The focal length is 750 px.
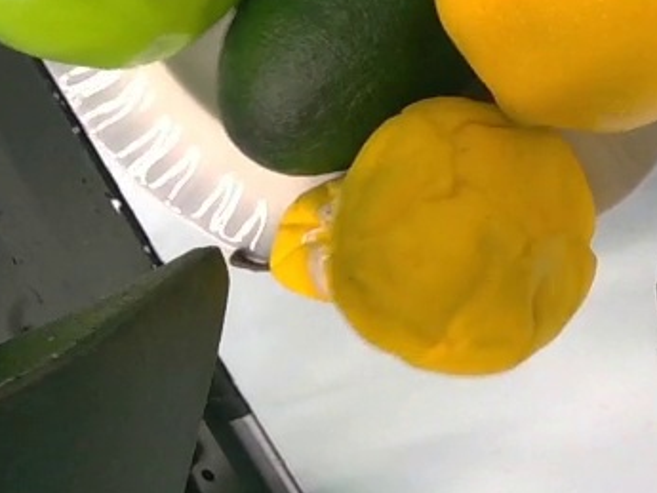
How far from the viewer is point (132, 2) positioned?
165mm

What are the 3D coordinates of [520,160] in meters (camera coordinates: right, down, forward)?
(0.041, -0.018, 0.153)

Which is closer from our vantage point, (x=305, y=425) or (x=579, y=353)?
(x=579, y=353)

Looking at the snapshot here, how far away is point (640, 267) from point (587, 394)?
0.173ft

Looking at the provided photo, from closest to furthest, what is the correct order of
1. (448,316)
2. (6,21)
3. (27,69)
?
(448,316) < (6,21) < (27,69)

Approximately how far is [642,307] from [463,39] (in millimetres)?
131

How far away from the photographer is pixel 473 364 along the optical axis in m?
0.154

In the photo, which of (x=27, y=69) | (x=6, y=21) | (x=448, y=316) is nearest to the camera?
(x=448, y=316)

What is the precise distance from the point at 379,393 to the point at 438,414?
24mm

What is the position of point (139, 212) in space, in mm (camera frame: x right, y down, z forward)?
(-71, -14, 301)

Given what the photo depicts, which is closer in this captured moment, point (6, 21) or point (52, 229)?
point (6, 21)

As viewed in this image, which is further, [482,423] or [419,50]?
[482,423]

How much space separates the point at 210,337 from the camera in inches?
5.77

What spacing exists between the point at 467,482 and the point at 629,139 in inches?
6.24

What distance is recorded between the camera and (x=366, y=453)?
0.303 meters

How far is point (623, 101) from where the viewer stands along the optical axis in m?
0.130

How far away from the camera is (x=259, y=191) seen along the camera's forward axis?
235 mm

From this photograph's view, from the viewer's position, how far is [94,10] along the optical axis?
0.165 m

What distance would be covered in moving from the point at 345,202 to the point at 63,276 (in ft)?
0.660

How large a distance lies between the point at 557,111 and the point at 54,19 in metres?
0.109

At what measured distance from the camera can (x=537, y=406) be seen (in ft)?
0.857

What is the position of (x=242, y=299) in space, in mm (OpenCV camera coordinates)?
(-32, 20, 297)

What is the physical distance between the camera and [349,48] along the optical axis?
0.175 meters
